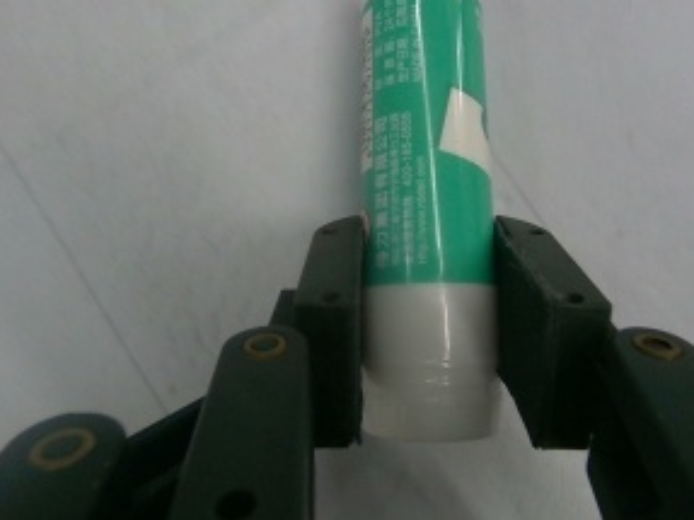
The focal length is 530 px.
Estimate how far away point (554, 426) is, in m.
0.073
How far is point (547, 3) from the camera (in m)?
0.128
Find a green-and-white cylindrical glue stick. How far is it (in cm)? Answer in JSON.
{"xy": [429, 291], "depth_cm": 8.1}
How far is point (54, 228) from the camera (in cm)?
11.8
